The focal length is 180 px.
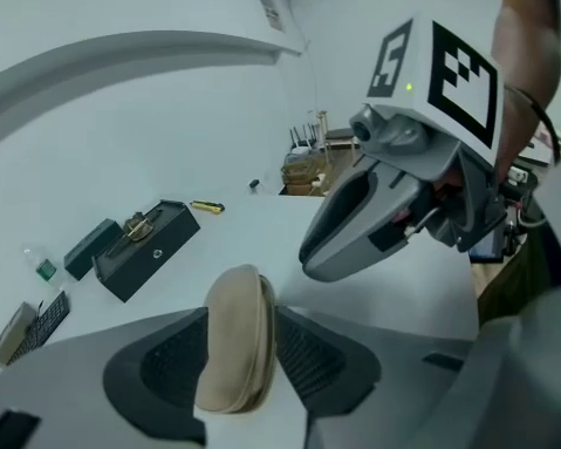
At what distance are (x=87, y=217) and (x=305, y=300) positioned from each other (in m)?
0.807

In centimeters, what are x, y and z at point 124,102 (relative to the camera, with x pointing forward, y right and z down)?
(48.8, -64.8, -54.2)

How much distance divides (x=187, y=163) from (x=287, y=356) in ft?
3.274

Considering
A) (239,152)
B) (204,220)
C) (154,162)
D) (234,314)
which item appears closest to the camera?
(234,314)

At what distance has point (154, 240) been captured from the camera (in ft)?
1.016

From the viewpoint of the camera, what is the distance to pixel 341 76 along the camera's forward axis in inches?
76.02

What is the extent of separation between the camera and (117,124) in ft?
1.597

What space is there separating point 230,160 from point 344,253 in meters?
1.190

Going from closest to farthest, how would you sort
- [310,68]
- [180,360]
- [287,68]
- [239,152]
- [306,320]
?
1. [180,360]
2. [306,320]
3. [239,152]
4. [287,68]
5. [310,68]

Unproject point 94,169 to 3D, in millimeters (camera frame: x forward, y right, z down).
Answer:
(439, -709, -220)

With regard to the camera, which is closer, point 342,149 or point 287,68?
point 287,68

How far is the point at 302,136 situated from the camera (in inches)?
78.85

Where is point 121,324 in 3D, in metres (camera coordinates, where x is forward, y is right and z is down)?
(0.223, -0.289, 0.194)

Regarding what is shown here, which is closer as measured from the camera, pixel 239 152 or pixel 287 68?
pixel 239 152

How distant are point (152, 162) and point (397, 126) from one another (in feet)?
2.974

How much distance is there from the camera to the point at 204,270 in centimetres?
30.0

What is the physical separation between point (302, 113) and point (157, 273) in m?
2.397

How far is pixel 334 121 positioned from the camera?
7.630ft

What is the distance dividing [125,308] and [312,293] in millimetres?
354

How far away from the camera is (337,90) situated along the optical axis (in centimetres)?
206.3

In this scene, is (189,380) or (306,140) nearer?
(189,380)

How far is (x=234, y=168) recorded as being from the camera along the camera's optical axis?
1.196 meters

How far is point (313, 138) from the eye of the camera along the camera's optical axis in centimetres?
193.9
